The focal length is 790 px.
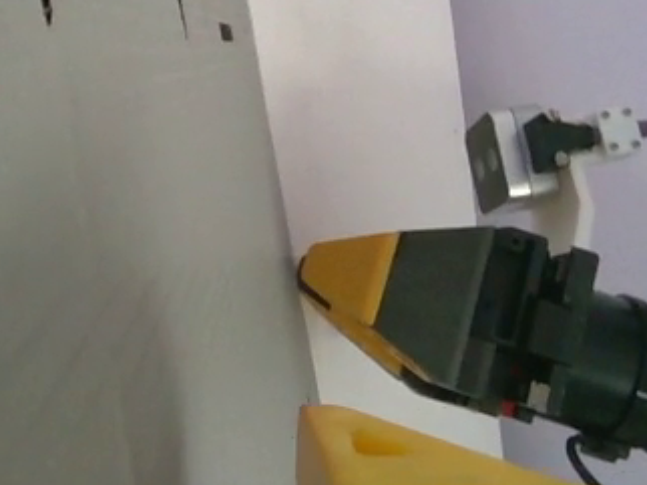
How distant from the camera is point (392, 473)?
0.077 meters

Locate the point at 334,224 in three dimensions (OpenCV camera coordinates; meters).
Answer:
(0.005, -0.010, 0.397)

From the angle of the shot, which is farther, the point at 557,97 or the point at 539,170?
the point at 557,97

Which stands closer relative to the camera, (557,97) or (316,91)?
(316,91)

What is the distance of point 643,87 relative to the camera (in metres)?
0.658

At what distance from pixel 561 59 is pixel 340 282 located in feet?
1.500

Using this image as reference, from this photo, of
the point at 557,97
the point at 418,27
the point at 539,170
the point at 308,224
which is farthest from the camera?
the point at 557,97

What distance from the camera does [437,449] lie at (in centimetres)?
8.3

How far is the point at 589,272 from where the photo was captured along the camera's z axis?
11.37 inches

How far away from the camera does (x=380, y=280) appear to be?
0.929ft

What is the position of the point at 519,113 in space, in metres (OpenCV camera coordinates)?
(0.079, -0.053, 0.329)

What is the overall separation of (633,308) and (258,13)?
0.188 m

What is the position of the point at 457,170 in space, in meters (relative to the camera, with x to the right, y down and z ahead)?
(0.104, -0.058, 0.639)

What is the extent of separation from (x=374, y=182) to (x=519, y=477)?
382 mm

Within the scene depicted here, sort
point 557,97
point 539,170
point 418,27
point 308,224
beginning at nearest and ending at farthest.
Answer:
point 539,170 < point 308,224 < point 418,27 < point 557,97

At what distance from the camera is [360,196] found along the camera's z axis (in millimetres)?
433

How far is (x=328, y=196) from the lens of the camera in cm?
39.4

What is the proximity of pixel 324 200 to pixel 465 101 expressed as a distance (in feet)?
1.171

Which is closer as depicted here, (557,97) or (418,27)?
(418,27)

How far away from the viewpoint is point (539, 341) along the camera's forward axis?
0.279m

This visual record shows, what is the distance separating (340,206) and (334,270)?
0.109 metres

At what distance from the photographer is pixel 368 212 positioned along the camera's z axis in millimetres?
445

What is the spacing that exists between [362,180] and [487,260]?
0.165m
